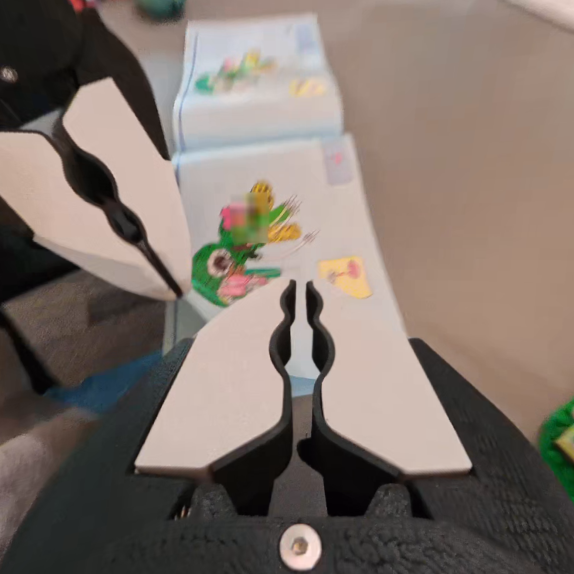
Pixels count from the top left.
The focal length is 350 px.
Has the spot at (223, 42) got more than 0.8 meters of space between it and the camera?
No.

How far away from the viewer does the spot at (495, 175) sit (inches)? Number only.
9.7

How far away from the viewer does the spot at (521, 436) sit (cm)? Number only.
6.6

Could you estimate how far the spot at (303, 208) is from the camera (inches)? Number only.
9.4

